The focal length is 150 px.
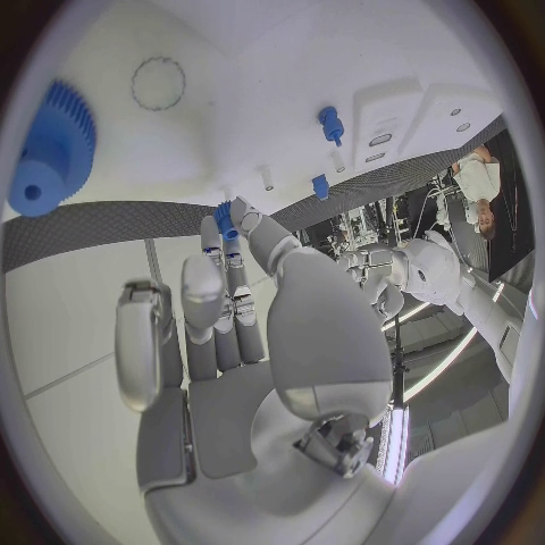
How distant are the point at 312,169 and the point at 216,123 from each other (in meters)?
0.129

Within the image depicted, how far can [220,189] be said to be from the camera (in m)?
0.146

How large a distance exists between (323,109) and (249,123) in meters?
0.051

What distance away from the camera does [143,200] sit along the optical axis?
10.6 cm

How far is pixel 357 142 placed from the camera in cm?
10.8

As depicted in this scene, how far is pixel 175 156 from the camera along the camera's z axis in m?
0.079

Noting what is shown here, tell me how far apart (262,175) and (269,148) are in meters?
0.033

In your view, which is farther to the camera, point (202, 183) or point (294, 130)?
point (202, 183)

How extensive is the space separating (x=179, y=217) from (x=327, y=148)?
18.5 centimetres

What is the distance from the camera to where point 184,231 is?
232 millimetres

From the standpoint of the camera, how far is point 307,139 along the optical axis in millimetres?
107

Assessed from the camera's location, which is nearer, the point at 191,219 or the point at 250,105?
the point at 250,105

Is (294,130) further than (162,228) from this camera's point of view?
No

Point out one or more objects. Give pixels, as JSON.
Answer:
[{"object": "blue gear", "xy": [53, 147]}]

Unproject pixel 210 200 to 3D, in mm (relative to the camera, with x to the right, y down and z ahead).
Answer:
(-65, -66, 163)

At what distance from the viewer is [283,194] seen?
0.720 ft

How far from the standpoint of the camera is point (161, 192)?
0.360 ft

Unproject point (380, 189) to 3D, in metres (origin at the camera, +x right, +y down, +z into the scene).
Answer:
(0.302, -0.178, 0.320)
